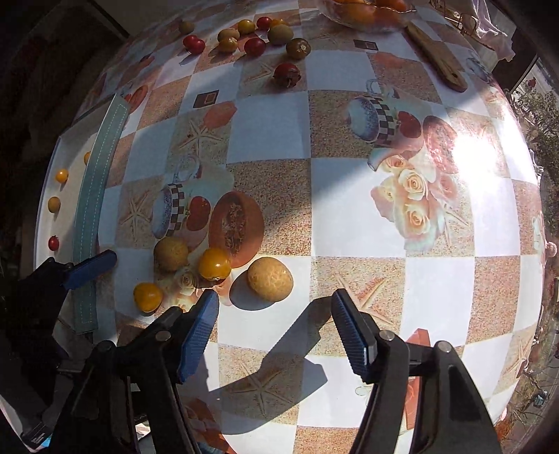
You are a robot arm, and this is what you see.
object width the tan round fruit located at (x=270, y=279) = 1.1 in
